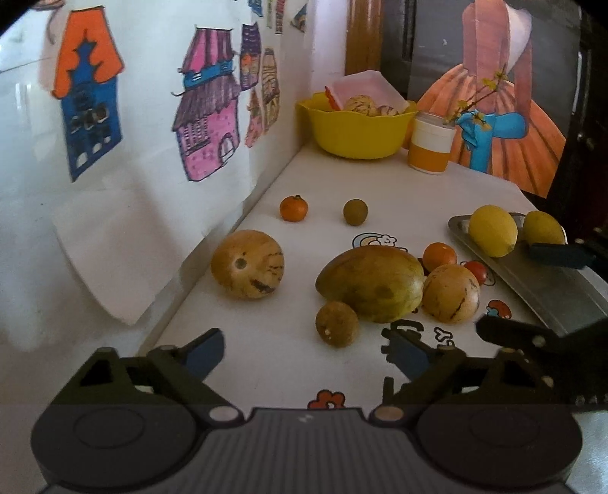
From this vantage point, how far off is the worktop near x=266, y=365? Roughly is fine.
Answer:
16 centimeters
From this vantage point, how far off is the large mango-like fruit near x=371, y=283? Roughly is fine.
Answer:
17 centimeters
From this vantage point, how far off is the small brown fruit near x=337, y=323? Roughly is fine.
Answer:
17 centimeters
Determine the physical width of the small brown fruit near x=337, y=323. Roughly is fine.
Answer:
3 centimeters
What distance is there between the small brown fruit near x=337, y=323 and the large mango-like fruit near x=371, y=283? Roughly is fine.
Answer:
3 centimeters
